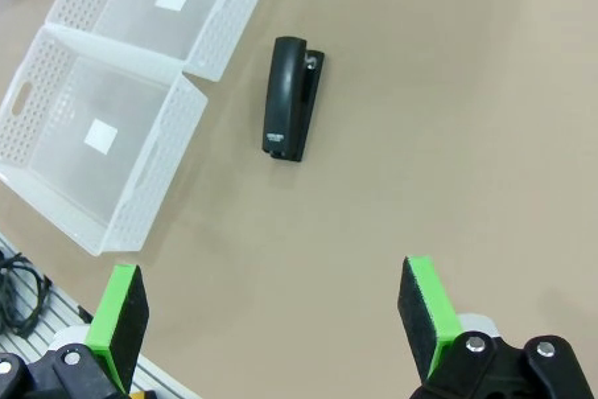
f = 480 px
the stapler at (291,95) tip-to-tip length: 117 millimeters
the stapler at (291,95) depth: 448 millimeters
